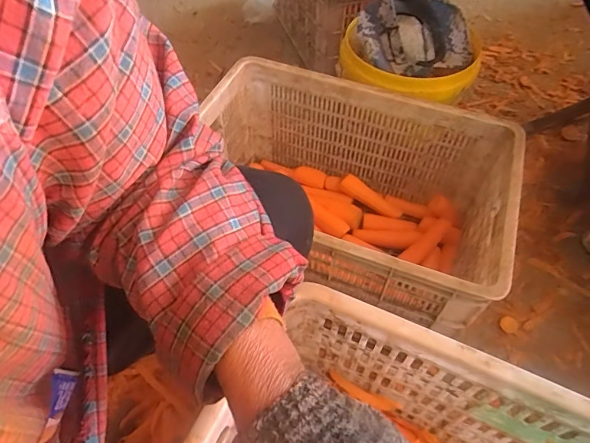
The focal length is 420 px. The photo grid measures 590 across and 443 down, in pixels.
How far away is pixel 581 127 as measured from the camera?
997 mm

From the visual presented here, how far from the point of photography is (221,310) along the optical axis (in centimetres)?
22.7

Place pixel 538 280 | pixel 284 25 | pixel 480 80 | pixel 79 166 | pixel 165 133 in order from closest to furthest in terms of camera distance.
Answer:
pixel 79 166
pixel 165 133
pixel 538 280
pixel 480 80
pixel 284 25

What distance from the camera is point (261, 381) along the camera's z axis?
21.5cm

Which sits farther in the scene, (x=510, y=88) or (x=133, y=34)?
(x=510, y=88)

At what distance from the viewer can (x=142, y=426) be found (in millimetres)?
617

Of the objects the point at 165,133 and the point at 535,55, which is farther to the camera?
the point at 535,55

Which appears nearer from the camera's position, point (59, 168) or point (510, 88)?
point (59, 168)

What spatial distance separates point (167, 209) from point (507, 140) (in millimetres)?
608

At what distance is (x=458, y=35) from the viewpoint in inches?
31.02

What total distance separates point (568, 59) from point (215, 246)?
4.221 feet

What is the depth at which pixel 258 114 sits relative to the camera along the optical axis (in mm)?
853

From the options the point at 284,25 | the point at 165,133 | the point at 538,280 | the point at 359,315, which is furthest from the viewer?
the point at 284,25

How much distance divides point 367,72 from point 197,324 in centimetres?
67.1

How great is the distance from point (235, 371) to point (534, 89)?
3.713ft

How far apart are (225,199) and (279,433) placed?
0.14 metres

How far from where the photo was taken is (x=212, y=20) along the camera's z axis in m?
1.36

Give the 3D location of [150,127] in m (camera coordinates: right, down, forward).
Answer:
(-0.085, -0.056, 0.250)

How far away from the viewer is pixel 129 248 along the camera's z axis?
259 mm

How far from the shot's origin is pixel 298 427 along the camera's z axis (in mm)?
197

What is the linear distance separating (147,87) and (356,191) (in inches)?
25.68

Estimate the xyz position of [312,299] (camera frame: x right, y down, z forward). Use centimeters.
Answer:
(1.9, 8.3, 45.4)

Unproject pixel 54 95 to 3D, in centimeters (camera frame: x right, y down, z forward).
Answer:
(-9.9, -5.2, 17.4)
